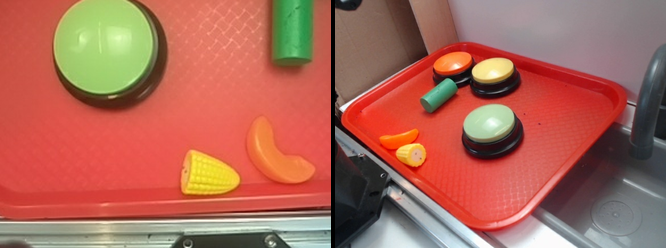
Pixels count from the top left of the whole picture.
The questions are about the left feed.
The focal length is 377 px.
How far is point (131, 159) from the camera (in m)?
0.300
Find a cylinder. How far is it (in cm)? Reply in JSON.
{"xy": [291, 21], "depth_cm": 27.3}
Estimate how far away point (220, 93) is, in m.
0.302
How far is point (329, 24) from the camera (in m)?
0.304
